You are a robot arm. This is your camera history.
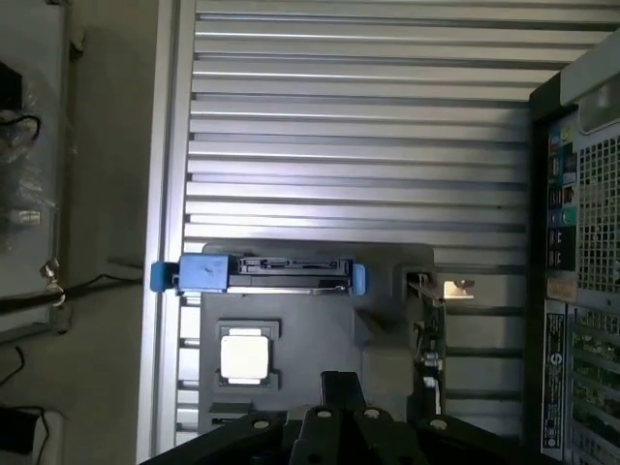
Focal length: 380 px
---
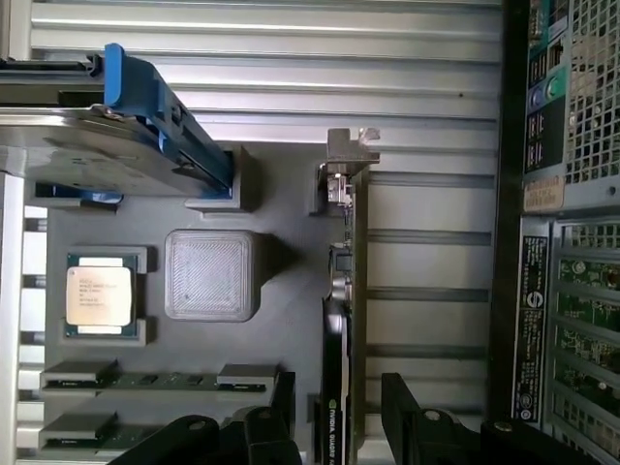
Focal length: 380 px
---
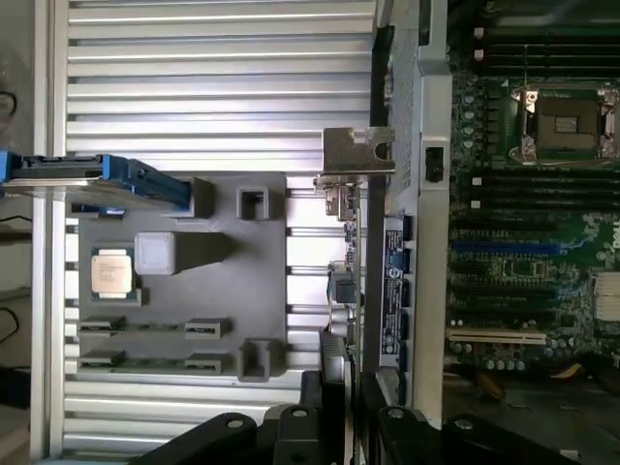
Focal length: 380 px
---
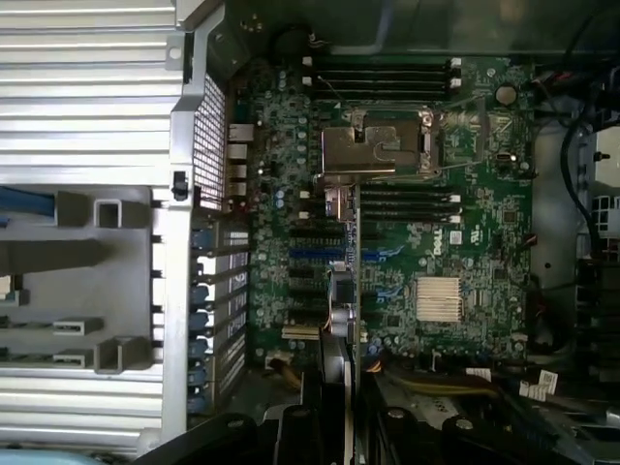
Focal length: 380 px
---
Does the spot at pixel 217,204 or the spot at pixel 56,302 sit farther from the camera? the spot at pixel 56,302
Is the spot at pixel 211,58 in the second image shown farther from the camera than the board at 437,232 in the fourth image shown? nope
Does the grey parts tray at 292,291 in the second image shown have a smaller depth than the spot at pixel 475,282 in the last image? yep
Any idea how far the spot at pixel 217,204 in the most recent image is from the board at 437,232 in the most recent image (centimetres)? ~22 cm
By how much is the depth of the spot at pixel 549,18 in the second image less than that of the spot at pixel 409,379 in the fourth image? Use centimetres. 10 cm
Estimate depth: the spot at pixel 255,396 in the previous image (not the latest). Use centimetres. ~39 cm
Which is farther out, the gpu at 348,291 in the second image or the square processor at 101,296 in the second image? the square processor
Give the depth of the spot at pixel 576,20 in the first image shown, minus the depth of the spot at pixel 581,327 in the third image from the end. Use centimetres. 16 cm
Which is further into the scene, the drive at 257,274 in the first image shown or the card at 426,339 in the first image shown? the card
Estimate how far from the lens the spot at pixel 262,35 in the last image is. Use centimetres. ~35 cm
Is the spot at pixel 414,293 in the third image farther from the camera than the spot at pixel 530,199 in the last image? nope
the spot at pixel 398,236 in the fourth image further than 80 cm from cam nope
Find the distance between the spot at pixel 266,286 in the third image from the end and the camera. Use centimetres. ~25 cm
